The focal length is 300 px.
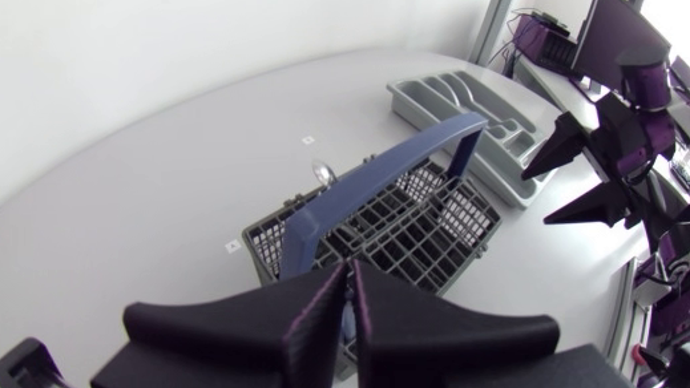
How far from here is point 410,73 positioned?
2.477 ft

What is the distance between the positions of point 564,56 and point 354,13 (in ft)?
3.563

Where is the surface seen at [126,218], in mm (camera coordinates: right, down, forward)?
(-322, 37, 359)

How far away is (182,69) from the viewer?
0.521 meters

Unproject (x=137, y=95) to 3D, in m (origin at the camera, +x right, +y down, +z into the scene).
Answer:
(-0.419, -0.194, 0.477)

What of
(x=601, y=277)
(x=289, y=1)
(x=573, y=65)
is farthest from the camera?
(x=573, y=65)

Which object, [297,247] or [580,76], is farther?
[580,76]

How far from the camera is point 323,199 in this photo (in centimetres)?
15.8

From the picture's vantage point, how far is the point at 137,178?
0.407 metres

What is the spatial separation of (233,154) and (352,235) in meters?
0.303

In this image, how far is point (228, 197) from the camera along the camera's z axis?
16.17 inches

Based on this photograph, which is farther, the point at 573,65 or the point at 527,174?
the point at 573,65

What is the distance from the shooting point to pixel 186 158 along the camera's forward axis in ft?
1.475

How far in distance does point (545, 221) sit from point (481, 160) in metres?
0.234

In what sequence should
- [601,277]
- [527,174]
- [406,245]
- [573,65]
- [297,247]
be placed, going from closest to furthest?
[297,247]
[406,245]
[527,174]
[601,277]
[573,65]

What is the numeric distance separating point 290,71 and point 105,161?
0.464 meters

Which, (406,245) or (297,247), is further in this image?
(406,245)

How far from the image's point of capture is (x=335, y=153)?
19.68 inches

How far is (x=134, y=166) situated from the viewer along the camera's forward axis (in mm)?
423

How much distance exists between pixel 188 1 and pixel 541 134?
80.2 centimetres

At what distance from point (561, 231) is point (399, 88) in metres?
0.432

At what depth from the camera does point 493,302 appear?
1.146ft

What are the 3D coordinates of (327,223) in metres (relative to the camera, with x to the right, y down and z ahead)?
(-0.009, 0.015, 0.151)
